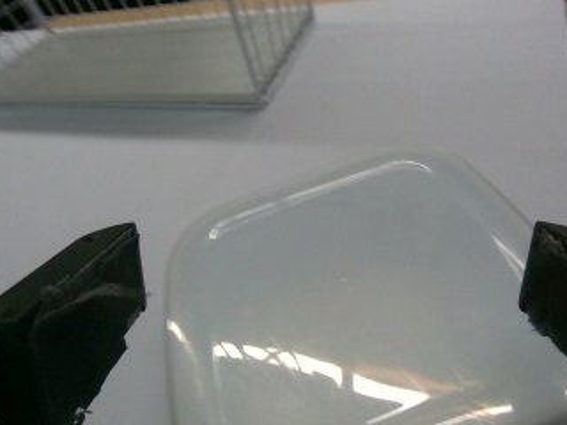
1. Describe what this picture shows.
A translucent plastic piece with rounded corners sits on a pale surface between two dark gripper fingers, with part of a wire basket behind it.
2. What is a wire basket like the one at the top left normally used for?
It is normally used for holding or storing things.
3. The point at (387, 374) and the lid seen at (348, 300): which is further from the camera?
the lid seen at (348, 300)
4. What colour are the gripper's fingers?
The gripper's fingers are black.
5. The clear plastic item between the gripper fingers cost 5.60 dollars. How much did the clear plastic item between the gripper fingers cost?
It cost 5.60 dollars.
